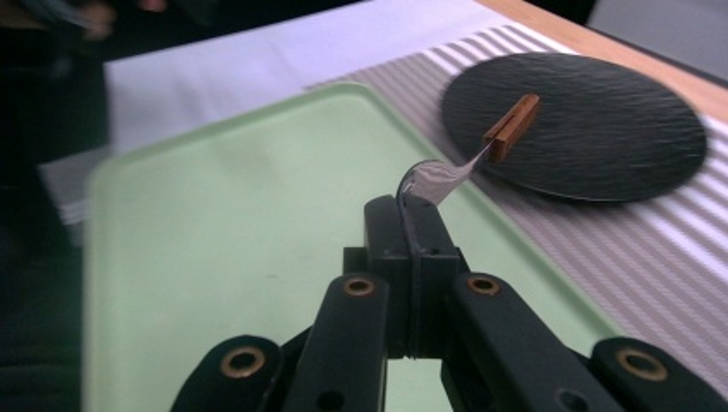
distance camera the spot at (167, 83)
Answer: ~17.2 in
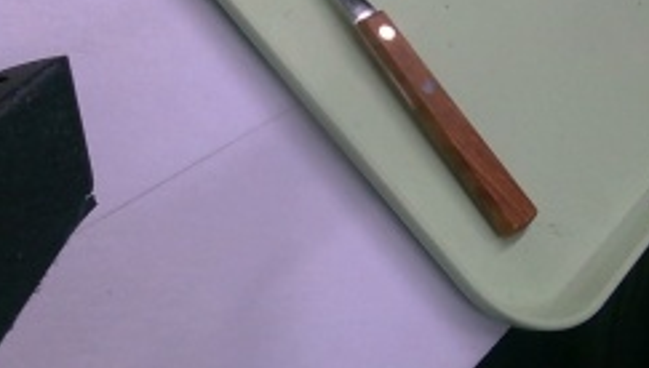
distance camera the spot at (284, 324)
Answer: ~7.1 in
